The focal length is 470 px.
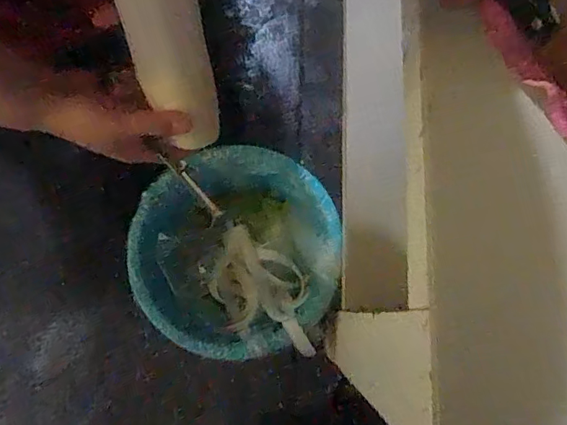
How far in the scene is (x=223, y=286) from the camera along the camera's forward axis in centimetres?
71.9

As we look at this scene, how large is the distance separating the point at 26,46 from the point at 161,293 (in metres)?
0.404

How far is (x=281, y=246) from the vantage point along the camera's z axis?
0.776m

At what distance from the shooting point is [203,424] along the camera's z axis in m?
0.631

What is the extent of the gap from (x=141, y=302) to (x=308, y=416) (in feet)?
0.938

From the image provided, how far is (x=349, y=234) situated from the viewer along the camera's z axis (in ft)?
2.172

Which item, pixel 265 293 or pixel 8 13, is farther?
pixel 265 293

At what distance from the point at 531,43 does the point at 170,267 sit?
1.878 ft

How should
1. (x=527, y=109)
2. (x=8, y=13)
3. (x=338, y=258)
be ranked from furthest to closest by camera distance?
(x=338, y=258)
(x=8, y=13)
(x=527, y=109)

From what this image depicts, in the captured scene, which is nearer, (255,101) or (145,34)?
(145,34)

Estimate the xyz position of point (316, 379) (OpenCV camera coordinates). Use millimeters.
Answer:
(46, 235, 652)

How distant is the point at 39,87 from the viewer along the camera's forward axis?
1.214ft

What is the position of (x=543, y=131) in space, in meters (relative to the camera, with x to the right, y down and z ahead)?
(0.137, -0.043, 0.244)

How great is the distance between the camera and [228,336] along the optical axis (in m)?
0.683

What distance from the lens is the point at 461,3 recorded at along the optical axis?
0.845 ft

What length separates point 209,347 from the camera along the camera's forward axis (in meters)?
0.670

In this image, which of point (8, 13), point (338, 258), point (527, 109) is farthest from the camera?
point (338, 258)

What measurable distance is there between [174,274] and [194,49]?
403 mm

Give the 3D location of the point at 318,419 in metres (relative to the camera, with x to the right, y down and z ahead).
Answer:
(0.047, 0.280, 0.626)

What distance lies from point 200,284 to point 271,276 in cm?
11.2

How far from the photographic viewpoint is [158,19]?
36.1 centimetres

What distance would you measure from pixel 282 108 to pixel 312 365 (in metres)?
0.377

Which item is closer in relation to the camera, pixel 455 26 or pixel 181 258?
pixel 455 26
